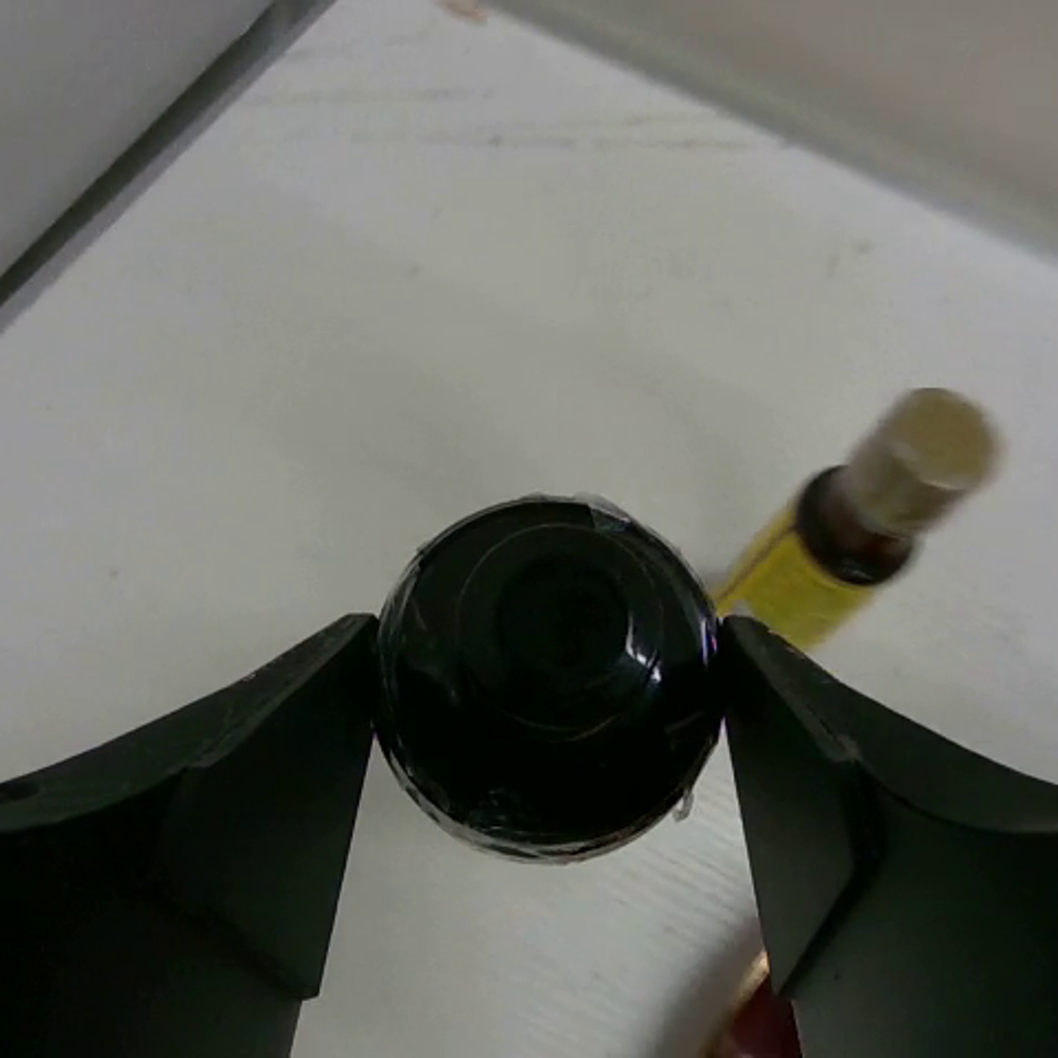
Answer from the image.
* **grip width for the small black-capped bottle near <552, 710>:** 5.0 cm
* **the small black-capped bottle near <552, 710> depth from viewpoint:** 12.6 cm
